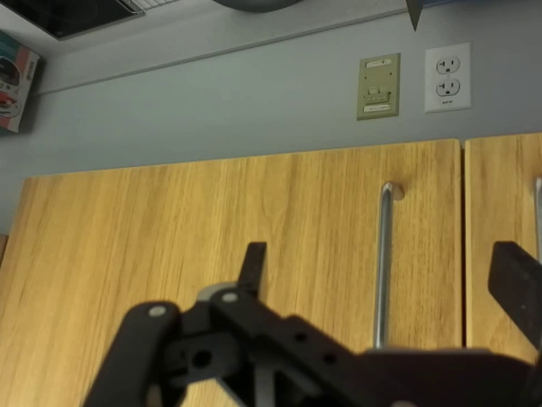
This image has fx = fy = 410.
From this vantage point, how far off is the beige switch plate @ (377,68)? Tell me briefly. 70.6 cm.
is the white outlet @ (448,86) over 20 cm wide
Write 1 for yes and 0 for no. 0
For a two-finger grasp, how wide is the beige switch plate @ (377,68)? Tell me briefly. Around 6.9 cm, I'd say.
Estimate the real-world distance between the white outlet @ (448,86) and the beige switch plate @ (377,68). Tell me briefly. They're about 12.5 cm apart.
